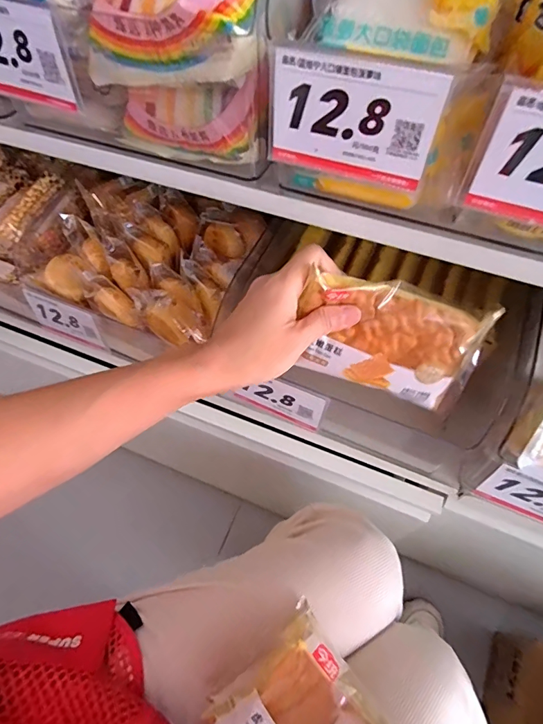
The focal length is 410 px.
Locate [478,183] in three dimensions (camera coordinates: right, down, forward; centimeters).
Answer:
(11.6, -10.0, 23.1)

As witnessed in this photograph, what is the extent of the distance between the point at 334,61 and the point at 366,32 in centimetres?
5.2

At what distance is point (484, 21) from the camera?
0.765 feet

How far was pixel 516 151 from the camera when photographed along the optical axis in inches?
8.42

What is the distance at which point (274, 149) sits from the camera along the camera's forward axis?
0.27 m

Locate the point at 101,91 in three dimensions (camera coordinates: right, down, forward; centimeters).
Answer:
(-13.4, -21.3, 32.3)

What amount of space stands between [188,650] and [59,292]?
14.70 inches

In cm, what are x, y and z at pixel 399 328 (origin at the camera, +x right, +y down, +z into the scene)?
(10.2, -2.7, 32.7)

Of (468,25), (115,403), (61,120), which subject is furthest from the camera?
(61,120)

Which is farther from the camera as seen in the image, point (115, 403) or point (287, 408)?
point (287, 408)

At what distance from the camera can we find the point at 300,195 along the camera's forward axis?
0.31 meters

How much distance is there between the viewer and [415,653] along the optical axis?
354 mm

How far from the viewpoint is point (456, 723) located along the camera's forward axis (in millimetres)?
333

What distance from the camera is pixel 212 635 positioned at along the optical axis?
346 mm

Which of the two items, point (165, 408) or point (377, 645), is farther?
point (377, 645)

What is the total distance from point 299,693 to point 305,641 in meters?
0.03

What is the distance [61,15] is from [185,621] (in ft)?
1.52

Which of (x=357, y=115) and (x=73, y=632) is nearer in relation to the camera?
(x=357, y=115)

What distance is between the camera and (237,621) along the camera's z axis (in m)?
0.35

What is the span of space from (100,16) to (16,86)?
4.08 inches

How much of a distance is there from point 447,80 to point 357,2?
0.09 m

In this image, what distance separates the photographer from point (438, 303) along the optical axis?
0.32m

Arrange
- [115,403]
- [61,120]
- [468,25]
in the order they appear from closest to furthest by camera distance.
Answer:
[468,25], [115,403], [61,120]
